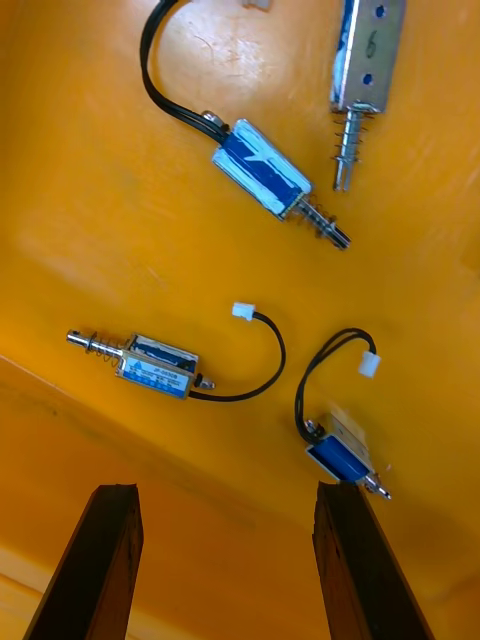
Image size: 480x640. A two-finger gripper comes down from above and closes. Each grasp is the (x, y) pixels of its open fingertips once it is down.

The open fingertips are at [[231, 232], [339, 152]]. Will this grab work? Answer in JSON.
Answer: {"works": true}

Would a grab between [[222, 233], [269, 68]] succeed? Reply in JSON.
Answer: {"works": true}

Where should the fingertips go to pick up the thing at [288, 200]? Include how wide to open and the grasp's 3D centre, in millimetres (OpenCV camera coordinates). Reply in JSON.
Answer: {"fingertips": [[214, 203], [294, 111]], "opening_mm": 38, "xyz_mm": [7, -49, 129]}

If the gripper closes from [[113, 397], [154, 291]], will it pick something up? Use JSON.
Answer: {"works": true}

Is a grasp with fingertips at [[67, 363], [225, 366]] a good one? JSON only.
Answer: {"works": true}

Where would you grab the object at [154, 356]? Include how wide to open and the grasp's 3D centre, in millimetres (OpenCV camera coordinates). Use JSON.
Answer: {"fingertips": [[125, 384], [145, 313]], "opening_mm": 36, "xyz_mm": [-39, 17, 163]}

